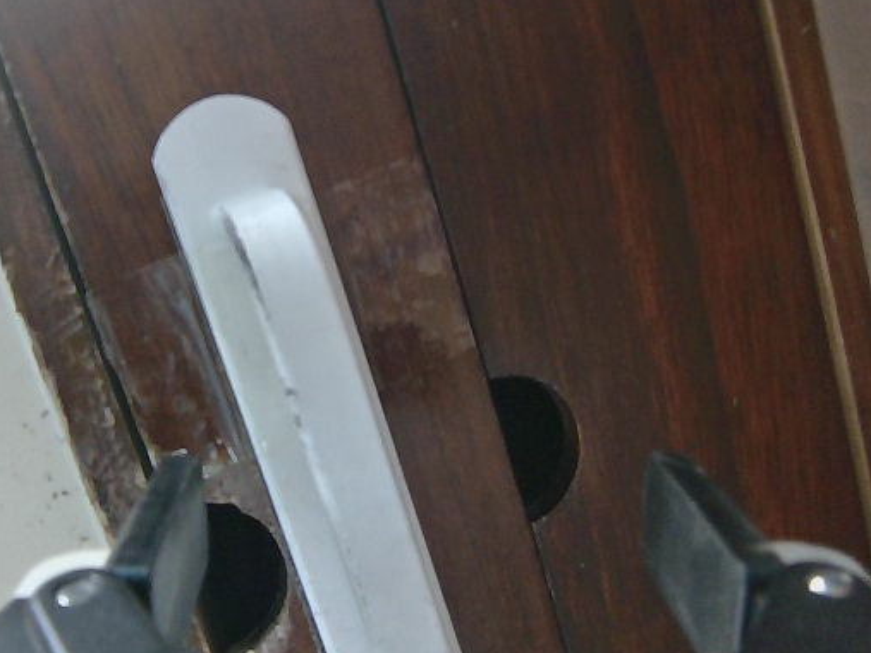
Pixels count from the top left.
| Wrist camera up/down from the gripper axis toward the white handle | up |
